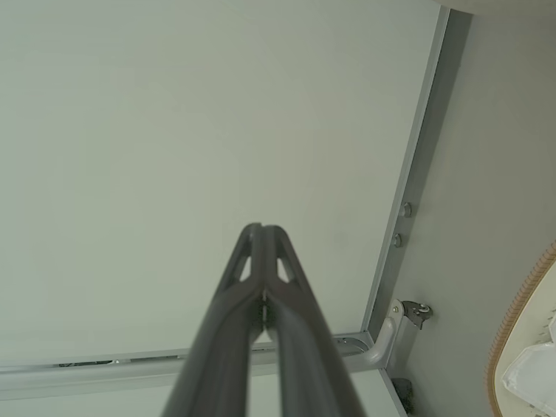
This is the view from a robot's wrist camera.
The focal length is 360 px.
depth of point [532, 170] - 57.0cm
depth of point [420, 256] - 87.9cm
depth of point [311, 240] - 84.7cm
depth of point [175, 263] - 80.7cm
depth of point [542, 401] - 44.6cm
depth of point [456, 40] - 72.1cm
